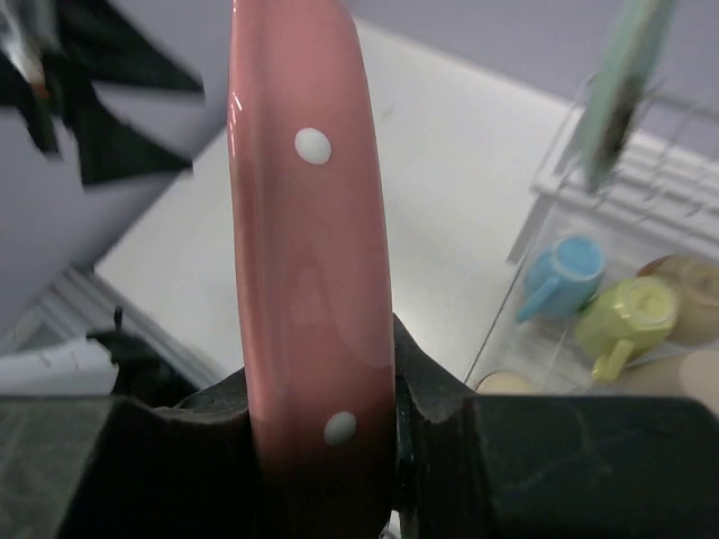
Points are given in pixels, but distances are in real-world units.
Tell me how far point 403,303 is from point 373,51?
52.6 centimetres

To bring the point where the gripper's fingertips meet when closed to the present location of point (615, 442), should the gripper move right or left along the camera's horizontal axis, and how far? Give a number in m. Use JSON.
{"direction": "right", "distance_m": 0.023}

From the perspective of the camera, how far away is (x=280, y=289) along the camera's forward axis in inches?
2.88

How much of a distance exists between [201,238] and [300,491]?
0.72 m

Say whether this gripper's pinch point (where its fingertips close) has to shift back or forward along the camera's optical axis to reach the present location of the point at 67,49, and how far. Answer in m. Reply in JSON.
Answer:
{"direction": "forward", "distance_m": 0.088}

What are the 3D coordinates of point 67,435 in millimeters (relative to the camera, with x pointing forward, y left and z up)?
(32, 22, -12)

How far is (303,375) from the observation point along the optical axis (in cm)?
7.4

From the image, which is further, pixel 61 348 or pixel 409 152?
pixel 409 152

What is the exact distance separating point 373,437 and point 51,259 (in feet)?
2.73

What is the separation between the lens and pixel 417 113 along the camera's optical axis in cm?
78.5

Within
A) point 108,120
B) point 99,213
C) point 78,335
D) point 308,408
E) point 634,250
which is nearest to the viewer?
point 308,408

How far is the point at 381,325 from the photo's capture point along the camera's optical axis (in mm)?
82

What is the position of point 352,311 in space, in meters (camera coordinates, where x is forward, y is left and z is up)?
(0.078, 0.003, -0.008)

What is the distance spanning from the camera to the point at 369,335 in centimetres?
8.0

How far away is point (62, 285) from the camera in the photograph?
735mm

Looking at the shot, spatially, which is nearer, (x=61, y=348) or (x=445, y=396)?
(x=445, y=396)

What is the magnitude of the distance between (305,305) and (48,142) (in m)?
0.30

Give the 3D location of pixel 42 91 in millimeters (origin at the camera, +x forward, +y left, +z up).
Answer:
(249, 186, 100)

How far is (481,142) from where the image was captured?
0.74 metres

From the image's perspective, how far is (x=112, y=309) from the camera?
70.4 centimetres

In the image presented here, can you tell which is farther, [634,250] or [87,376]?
[634,250]

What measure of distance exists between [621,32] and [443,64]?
57.4 cm

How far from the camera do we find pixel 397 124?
783mm

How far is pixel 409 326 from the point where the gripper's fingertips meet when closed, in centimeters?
49.3

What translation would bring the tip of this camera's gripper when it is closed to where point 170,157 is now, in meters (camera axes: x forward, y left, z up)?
(0.206, 0.155, 0.107)

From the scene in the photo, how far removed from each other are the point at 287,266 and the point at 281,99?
0.097 ft

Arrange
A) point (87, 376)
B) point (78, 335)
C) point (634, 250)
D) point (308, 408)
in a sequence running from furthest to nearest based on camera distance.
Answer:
point (78, 335), point (634, 250), point (87, 376), point (308, 408)
